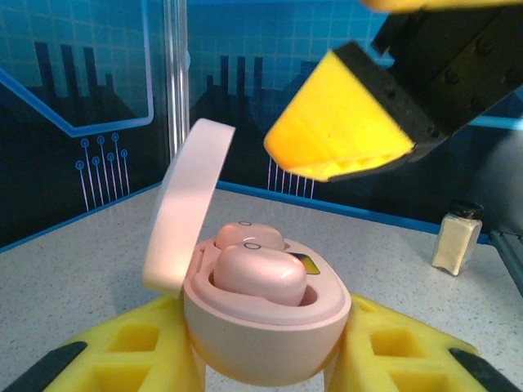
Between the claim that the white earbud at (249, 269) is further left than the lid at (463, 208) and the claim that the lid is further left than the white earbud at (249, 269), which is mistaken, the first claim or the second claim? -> the second claim
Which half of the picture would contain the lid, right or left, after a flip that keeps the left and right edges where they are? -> right
